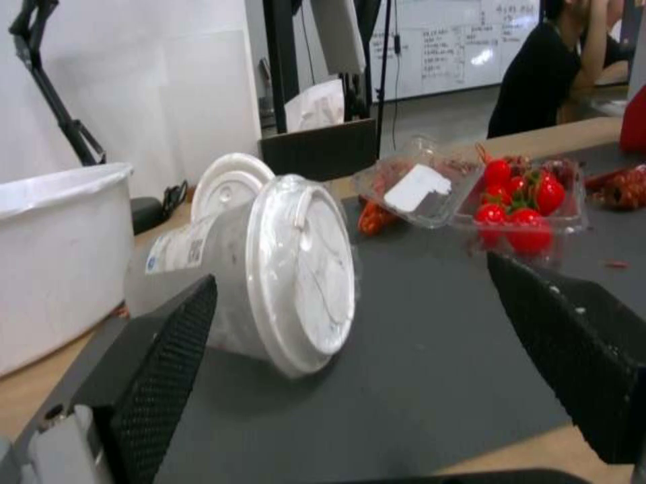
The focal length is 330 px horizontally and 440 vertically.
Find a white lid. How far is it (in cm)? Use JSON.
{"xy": [234, 179], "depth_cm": 28.4}
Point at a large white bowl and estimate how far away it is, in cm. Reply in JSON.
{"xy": [66, 220], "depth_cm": 23.8}
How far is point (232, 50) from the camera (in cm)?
60.0
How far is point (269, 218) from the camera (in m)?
0.156
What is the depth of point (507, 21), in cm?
253.1
